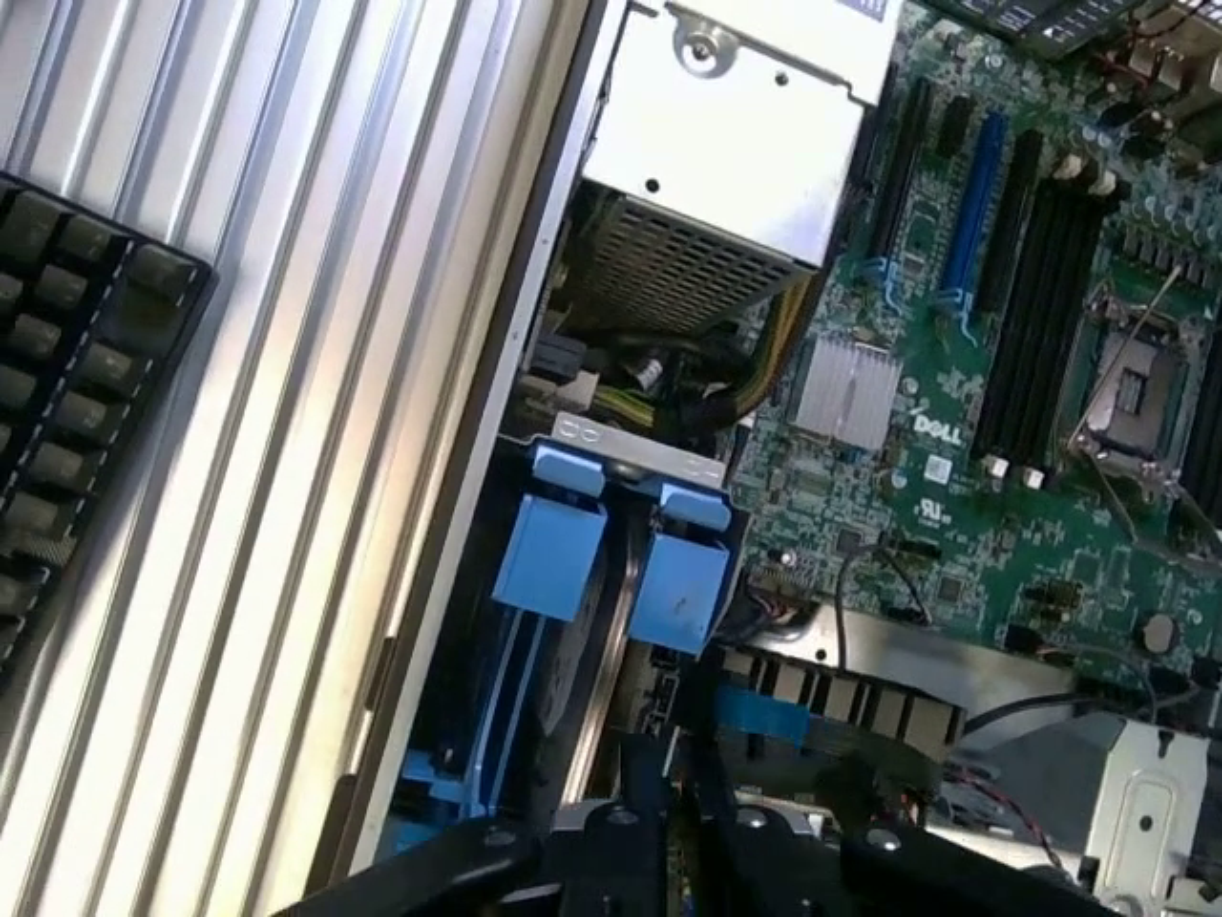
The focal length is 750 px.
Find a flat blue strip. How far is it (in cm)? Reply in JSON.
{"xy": [774, 713], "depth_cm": 24.8}
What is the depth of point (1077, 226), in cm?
36.2
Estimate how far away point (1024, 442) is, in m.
0.356
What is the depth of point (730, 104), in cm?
17.5
